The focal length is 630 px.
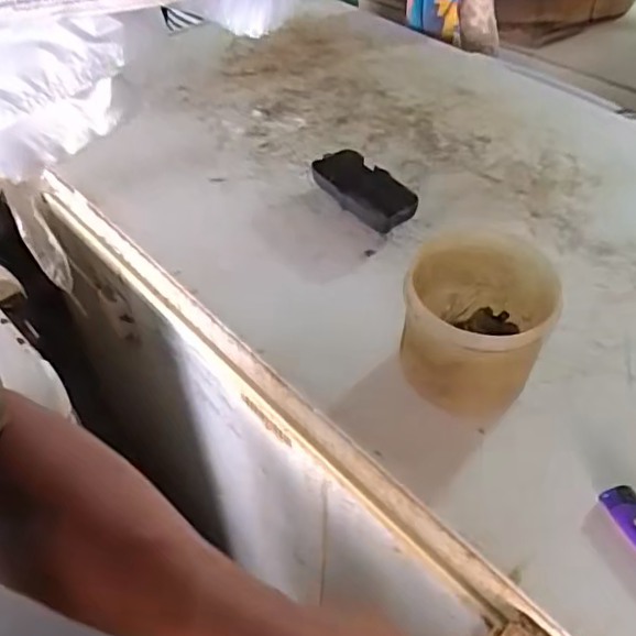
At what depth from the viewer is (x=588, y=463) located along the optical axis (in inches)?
16.29

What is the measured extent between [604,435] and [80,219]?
0.535 metres

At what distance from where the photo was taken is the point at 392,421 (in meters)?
0.434

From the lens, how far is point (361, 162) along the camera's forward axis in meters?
0.604

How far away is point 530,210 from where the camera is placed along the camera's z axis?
23.42 inches

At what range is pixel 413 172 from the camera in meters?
0.636

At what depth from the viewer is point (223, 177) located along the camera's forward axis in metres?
0.636

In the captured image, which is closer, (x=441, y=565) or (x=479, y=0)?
(x=441, y=565)

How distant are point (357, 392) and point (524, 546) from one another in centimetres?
14.5

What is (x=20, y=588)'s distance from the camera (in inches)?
12.78

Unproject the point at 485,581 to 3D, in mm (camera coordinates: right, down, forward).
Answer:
(102, 160, 383)

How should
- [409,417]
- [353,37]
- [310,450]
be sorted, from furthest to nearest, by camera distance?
[353,37] → [310,450] → [409,417]

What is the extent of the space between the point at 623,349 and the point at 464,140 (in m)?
0.304

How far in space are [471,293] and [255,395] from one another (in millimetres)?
194

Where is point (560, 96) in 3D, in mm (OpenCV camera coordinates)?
(290, -265, 751)

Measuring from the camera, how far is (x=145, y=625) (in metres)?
0.264

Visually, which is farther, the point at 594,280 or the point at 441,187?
the point at 441,187

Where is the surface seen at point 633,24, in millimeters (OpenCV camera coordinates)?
(825, -767, 1645)

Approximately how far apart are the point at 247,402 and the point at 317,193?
8.10 inches

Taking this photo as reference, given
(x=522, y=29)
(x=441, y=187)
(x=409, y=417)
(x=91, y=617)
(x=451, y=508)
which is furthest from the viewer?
(x=522, y=29)

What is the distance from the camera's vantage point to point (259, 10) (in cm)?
40.2

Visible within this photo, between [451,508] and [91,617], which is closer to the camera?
[91,617]

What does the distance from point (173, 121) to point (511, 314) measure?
1.502 feet
